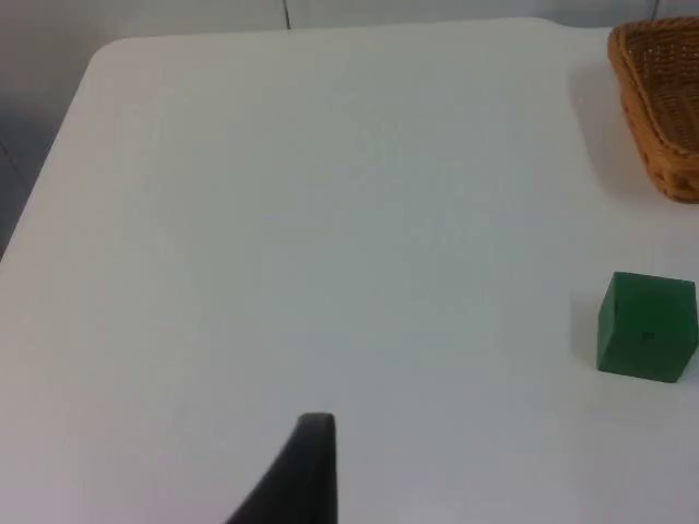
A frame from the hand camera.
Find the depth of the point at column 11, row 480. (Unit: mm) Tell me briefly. Around 420 millimeters.
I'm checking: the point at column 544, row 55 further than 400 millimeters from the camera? Yes
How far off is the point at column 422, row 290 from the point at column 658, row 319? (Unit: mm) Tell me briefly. About 161 millimeters.
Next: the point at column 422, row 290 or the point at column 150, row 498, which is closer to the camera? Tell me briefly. The point at column 150, row 498.
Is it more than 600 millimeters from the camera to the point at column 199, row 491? No
